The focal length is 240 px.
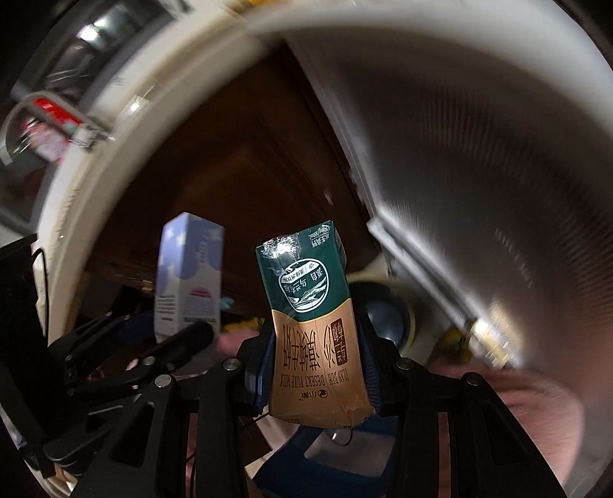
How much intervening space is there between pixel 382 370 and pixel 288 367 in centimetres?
3.7

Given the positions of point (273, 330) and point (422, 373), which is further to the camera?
point (273, 330)

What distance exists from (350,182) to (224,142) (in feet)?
0.824

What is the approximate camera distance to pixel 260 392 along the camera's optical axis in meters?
0.067

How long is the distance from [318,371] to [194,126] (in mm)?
256

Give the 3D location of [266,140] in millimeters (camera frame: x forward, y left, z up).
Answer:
(265, 63, 154)

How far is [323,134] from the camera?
0.302 meters

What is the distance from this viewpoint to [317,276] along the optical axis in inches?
3.90

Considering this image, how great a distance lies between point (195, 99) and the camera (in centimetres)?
17.4

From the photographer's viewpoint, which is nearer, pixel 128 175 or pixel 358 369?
pixel 358 369

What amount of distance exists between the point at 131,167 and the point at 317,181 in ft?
0.924

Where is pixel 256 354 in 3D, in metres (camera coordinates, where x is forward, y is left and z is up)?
(0.080, 0.022, -0.033)

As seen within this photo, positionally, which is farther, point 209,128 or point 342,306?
point 209,128

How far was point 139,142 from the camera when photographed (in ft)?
0.556

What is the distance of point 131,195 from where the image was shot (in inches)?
8.16

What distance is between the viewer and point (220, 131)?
0.726ft

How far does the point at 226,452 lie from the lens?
0.124ft
